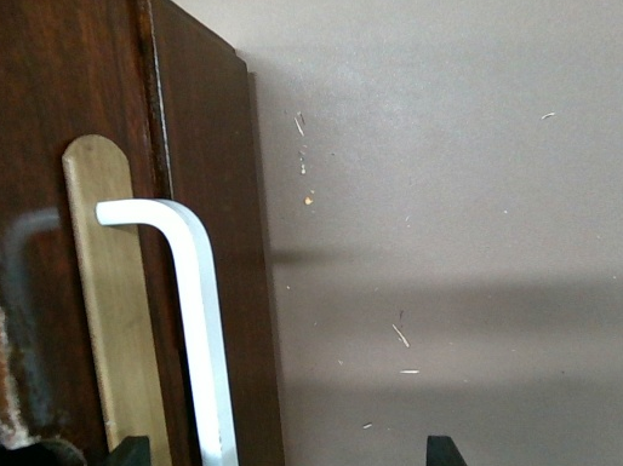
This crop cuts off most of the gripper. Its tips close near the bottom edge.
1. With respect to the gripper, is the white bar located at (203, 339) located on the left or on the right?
left
